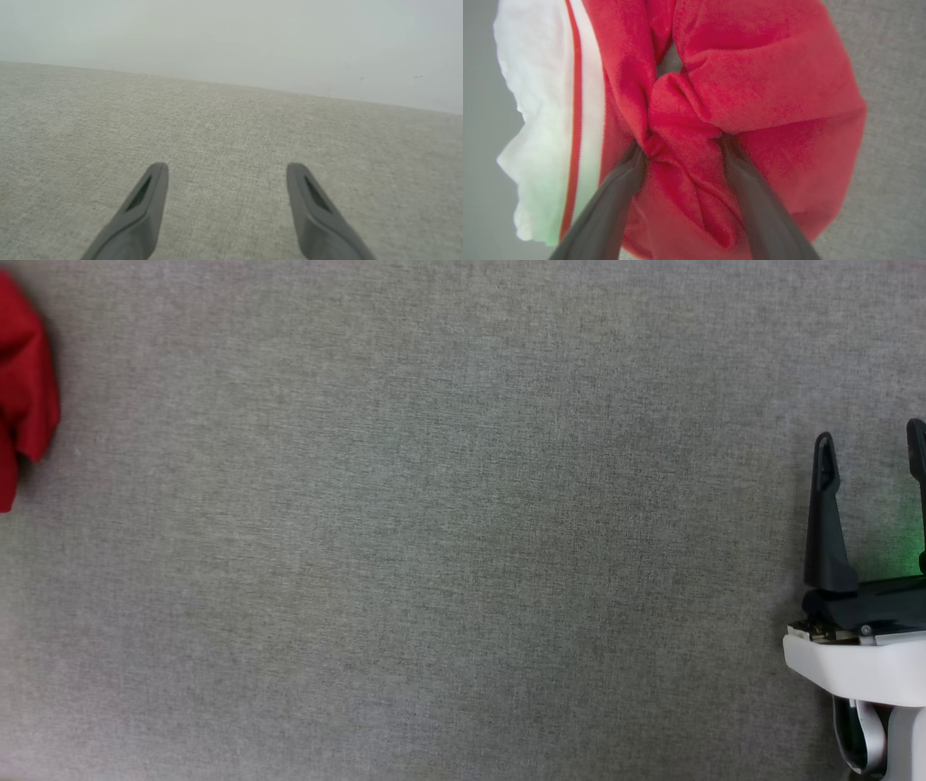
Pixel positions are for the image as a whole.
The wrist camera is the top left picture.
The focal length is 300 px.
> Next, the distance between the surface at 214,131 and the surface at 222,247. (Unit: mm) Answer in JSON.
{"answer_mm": 96}
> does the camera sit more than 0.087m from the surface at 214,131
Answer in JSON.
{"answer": true}
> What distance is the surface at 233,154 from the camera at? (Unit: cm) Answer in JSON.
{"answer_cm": 17.8}
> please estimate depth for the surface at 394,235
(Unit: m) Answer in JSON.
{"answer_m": 0.127}
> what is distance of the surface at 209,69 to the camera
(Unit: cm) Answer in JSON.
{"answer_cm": 48.4}
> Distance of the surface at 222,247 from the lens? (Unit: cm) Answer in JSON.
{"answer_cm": 11.9}
